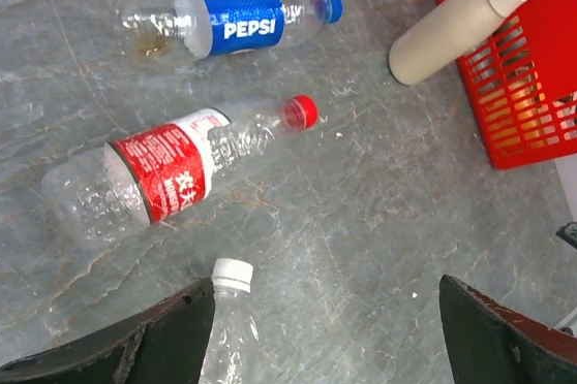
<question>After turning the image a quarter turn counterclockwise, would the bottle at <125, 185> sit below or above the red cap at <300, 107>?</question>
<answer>Below.</answer>
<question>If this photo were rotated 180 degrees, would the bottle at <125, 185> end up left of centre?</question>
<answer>No.</answer>
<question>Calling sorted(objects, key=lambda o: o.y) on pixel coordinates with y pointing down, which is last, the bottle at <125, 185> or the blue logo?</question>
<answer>The bottle.</answer>
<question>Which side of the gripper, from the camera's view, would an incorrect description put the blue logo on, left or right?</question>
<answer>Right.</answer>
